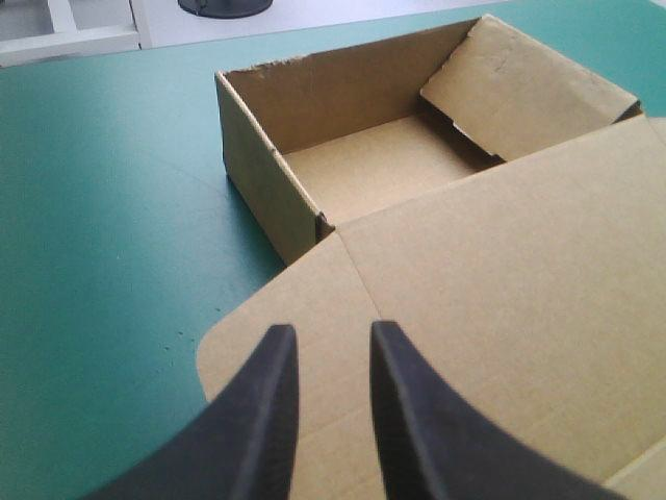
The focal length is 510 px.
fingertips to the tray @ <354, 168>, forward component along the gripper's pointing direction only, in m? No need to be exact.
0.38
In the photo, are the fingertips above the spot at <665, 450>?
yes
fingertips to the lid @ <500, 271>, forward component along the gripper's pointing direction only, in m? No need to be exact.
0.14
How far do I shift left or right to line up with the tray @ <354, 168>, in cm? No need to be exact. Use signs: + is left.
-3
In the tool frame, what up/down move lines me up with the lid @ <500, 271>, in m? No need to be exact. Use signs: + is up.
-0.04
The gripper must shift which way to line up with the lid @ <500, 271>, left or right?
right
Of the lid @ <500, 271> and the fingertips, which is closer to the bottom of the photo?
the fingertips
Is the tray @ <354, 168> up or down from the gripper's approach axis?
down
